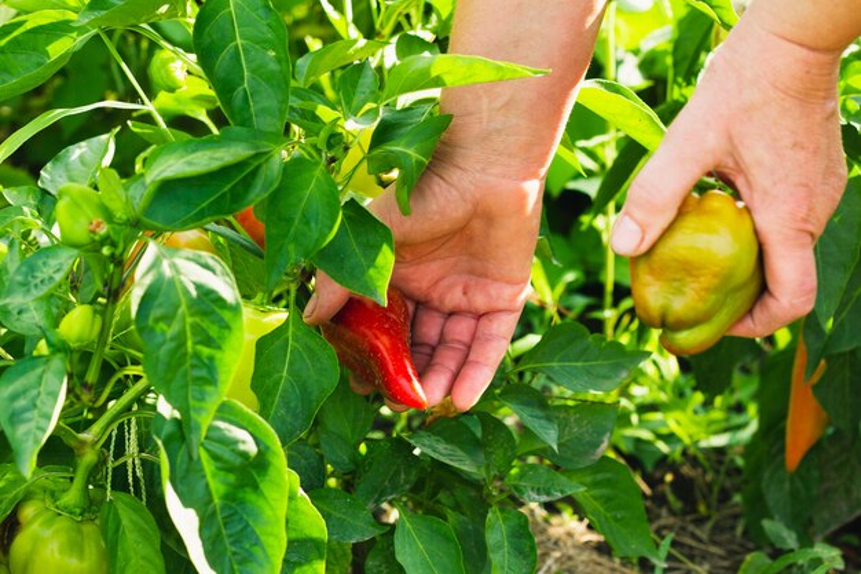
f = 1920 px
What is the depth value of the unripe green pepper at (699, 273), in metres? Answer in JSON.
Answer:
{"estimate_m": 0.980}
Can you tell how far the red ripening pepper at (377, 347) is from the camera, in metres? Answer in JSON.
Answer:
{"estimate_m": 0.976}
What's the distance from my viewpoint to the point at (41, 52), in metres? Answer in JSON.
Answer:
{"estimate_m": 0.922}
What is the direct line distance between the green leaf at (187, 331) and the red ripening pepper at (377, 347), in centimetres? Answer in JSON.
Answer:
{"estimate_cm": 21.6}
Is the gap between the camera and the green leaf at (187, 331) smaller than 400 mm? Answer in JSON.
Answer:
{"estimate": false}
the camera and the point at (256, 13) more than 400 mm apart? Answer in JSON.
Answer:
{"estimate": true}
